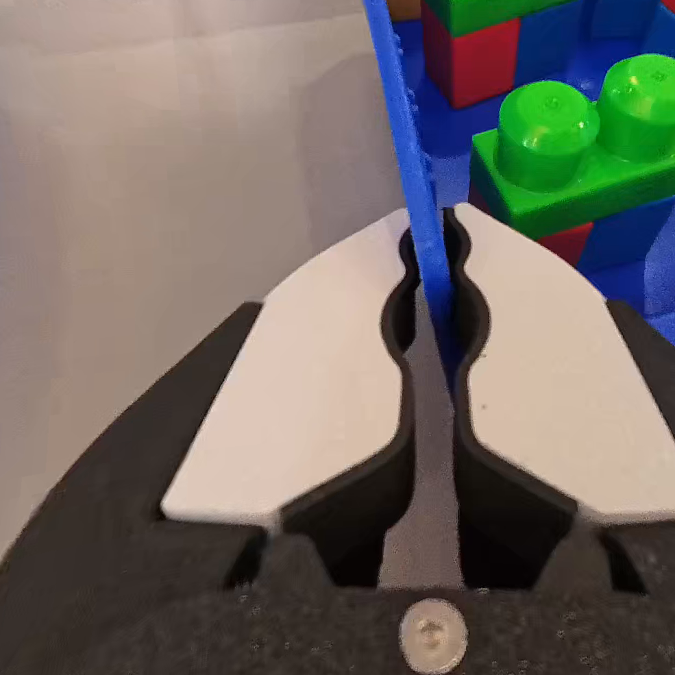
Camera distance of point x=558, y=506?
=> 2.5 in
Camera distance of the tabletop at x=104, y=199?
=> 11.8 in
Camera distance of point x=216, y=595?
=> 2.3 in
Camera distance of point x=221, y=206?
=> 11.3 in
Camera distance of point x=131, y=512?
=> 2.8 in
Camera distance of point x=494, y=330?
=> 3.4 in
